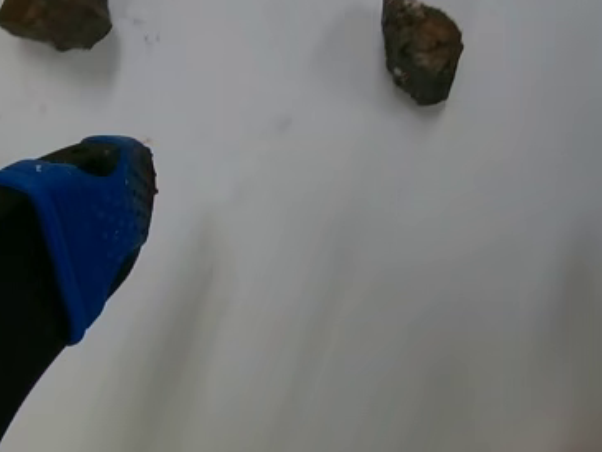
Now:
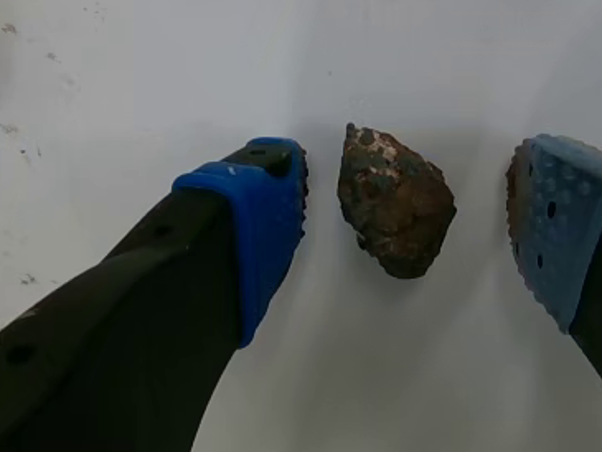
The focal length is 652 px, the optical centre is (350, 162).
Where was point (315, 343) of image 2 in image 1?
[364, 175]
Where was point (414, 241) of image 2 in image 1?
[439, 58]
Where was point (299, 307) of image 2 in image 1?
[351, 146]
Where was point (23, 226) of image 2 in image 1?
[144, 96]
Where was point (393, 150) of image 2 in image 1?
[418, 3]
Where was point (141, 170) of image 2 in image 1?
[233, 46]
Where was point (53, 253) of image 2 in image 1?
[166, 115]
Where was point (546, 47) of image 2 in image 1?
out of view
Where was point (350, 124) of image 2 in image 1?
out of view
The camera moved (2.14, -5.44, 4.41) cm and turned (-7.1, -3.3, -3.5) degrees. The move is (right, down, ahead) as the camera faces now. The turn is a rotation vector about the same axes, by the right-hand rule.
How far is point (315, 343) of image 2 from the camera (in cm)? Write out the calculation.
Match in image 1: (364, 175)
Lens distortion: small
With the camera's turn undone = (364, 175) rotated by (7.1, 3.3, 3.5) degrees = (404, 96)
Disparity in y = 96 - 343 = -247 px
Pixels from centre = 96 - 162 = -66 px
Depth = (focal length × move down - pixels from centre × move ahead) / disparity = (652 × (-5.44) - (-66) × 4.41) / (-247) = (-3546.88 - (-291.06)) / (-247) = -3255.82 / (-247) = 13.2 cm
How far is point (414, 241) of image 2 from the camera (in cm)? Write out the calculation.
Match in image 1: (439, 58)
Lens distortion: small
With the camera's turn undone = (439, 58) rotated by (7.1, 3.3, 3.5) degrees = (490, -21)
Disparity in y = -21 - 241 = -262 px
Pixels from centre = -21 - 162 = -183 px
Depth = (focal length × move down - pixels from centre × move ahead) / disparity = (652 × (-5.44) - (-183) × 4.41) / (-262) = (-3546.88 - (-807.03)) / (-262) = -2739.85 / (-262) = 10.5 cm
